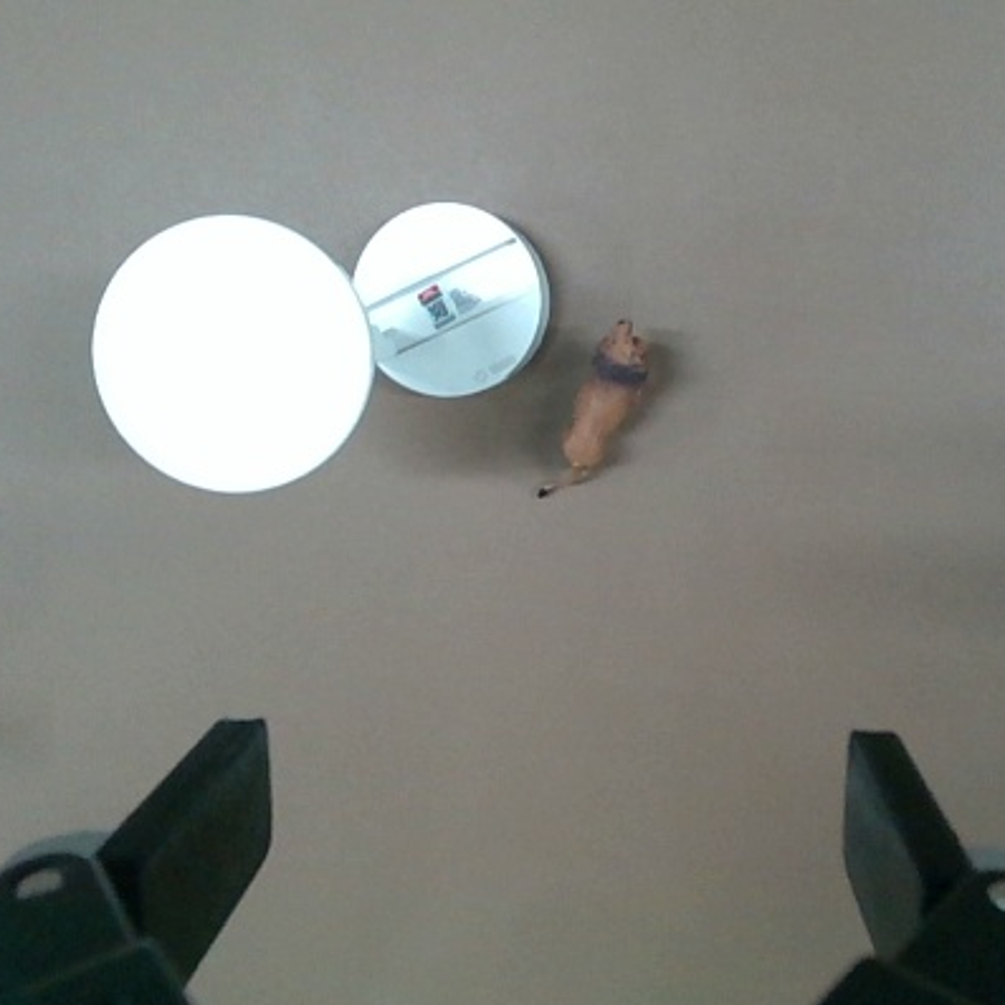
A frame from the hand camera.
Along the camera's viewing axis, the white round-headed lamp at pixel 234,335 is 41.3 cm out.
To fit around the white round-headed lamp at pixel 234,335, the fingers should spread 11.6 cm.
